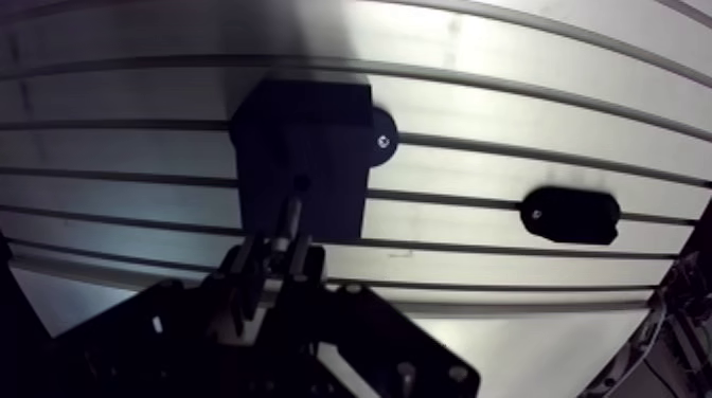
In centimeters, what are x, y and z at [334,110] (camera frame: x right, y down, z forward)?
(-1.0, -5.5, 22.2)

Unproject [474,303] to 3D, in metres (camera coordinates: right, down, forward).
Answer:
(0.124, 0.095, 0.393)

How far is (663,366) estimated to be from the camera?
148.1 cm

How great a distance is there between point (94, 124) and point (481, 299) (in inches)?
15.49

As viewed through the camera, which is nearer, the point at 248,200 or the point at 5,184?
the point at 248,200

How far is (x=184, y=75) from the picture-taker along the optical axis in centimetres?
25.7

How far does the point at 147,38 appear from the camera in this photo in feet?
0.782

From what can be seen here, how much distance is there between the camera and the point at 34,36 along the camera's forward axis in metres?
0.226

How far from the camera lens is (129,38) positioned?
23.7 cm

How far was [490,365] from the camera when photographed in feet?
1.460

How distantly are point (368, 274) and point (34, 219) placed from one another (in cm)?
36.0

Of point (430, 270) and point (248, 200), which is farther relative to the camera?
point (430, 270)

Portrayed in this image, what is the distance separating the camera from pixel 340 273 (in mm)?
366

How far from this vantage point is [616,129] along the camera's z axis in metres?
0.274

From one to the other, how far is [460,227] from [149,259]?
11.54 inches

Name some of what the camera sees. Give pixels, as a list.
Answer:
- rounded ear (379, 141)

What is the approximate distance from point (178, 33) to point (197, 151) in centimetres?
9.4

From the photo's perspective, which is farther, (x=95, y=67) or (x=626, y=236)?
(x=626, y=236)
